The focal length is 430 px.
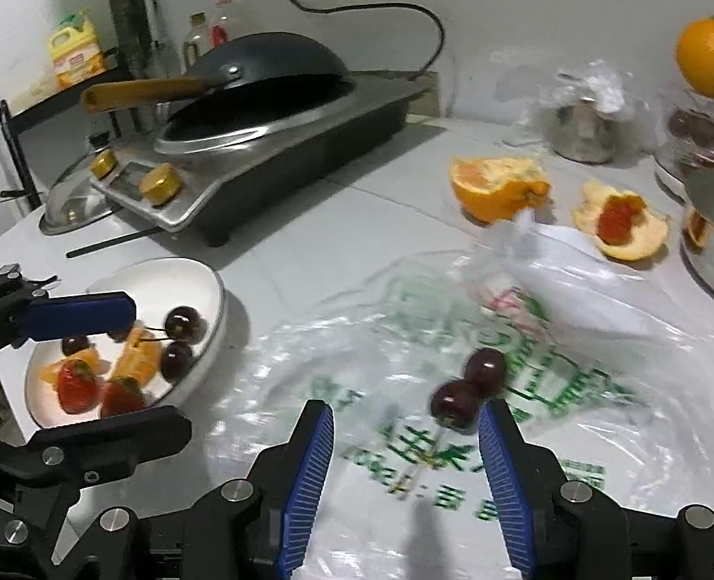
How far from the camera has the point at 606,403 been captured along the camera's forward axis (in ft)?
0.686

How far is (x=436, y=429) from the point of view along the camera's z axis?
0.224 m

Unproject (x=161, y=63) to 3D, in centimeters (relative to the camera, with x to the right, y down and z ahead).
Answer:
(-53.8, -59.8, 94.0)

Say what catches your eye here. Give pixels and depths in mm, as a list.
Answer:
- cherry skewer [468, 386]: 218 mm
- printed plastic bag [550, 391]: 227 mm

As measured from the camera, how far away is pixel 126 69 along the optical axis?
933 mm

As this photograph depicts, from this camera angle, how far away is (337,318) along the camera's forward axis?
0.851 feet

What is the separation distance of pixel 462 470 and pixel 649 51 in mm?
556

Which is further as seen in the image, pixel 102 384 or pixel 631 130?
pixel 631 130

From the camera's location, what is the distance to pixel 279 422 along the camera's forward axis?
0.242 m

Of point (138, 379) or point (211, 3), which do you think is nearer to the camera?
point (138, 379)

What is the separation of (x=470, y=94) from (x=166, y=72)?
0.832 m

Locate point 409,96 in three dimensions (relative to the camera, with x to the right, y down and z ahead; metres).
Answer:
(0.062, -0.245, 0.498)

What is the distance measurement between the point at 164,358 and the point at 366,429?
13.9 centimetres

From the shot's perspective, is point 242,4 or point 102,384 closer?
point 102,384

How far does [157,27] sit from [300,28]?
1.698 ft

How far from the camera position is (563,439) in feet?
0.663

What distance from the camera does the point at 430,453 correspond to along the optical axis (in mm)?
213

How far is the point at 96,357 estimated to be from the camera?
27.7cm
